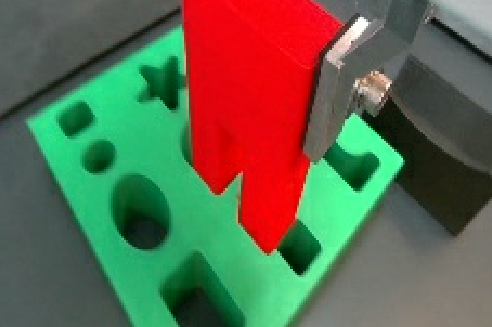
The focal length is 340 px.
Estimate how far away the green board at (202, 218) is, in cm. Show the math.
Physical size ≈ 23.7 cm
Edge pixels: (49, 109), (309, 294)
Size in the image = √((309 - 49)² + (294 - 109)²) = 319 px
Depth = focal length · physical size / size in the image = 340 · 23.7 / 319 = 25.3 cm
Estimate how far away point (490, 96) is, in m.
0.416
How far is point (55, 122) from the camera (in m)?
0.282
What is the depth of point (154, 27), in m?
0.433
